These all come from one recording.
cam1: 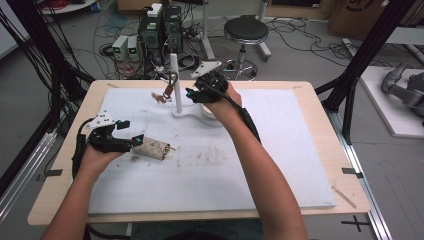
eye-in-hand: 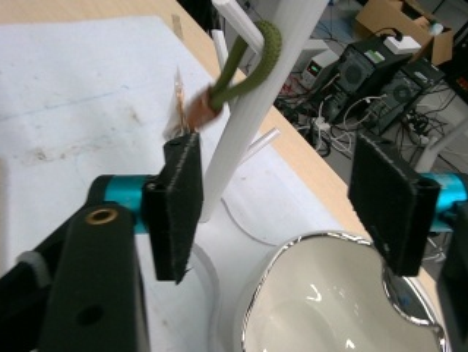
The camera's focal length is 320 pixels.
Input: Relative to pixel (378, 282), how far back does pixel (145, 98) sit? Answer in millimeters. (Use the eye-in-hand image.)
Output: 169 mm
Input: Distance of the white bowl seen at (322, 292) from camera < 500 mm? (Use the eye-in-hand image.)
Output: yes
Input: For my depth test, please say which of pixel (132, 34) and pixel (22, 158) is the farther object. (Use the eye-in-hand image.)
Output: pixel (132, 34)
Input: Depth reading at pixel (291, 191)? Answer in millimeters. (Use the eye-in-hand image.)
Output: 360 mm
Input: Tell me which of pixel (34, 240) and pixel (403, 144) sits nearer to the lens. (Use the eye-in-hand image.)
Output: pixel (34, 240)
